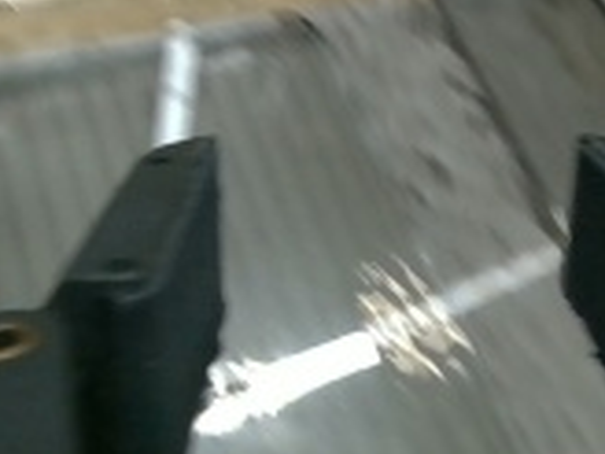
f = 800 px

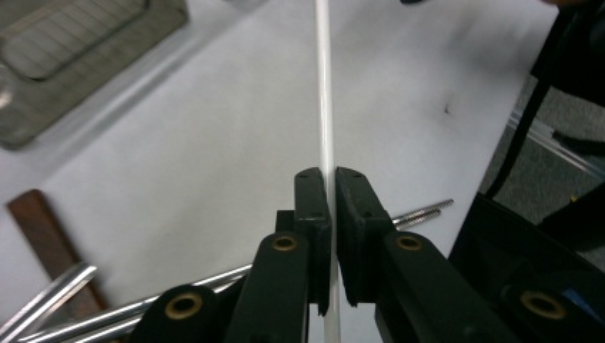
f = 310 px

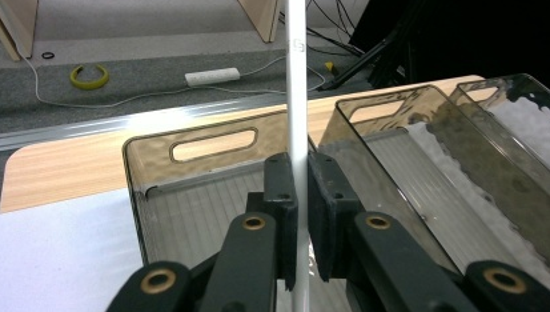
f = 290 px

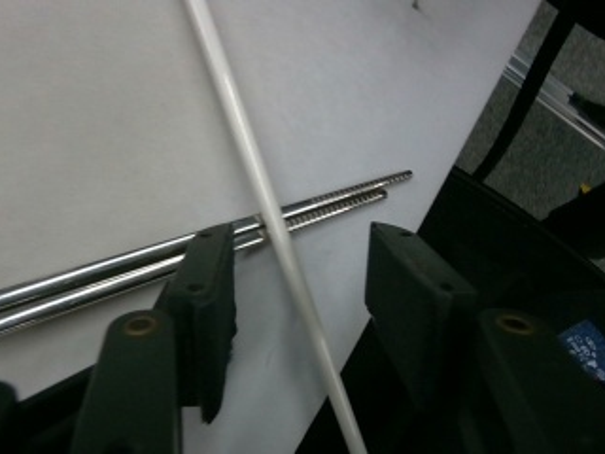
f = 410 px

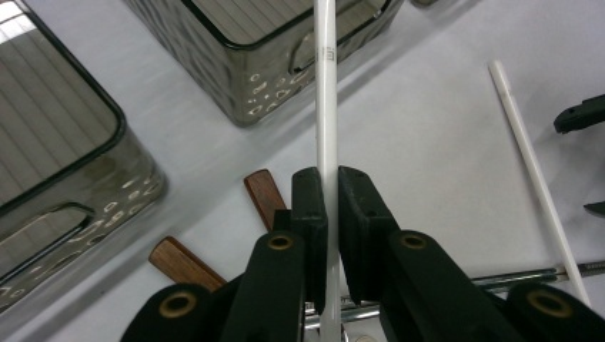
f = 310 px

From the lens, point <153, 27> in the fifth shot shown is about nineteen centimetres away.
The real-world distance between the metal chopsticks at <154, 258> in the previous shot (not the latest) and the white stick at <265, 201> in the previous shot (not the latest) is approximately four centimetres.
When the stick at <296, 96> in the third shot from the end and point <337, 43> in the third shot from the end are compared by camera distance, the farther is point <337, 43> in the third shot from the end.
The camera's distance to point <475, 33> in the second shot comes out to twenty-eight centimetres.
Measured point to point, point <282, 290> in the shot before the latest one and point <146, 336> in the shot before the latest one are seven centimetres apart.
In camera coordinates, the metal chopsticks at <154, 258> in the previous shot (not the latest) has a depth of twelve centimetres.
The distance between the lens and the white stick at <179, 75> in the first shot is twenty-eight centimetres.
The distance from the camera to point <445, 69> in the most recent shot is twenty-four centimetres.
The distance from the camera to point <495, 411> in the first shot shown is twenty-five centimetres.
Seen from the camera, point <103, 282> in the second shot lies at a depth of sixteen centimetres.
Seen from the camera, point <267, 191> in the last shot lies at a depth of eighteen centimetres.
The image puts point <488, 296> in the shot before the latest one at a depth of twenty-two centimetres.
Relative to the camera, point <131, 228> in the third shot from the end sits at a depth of twenty-six centimetres.
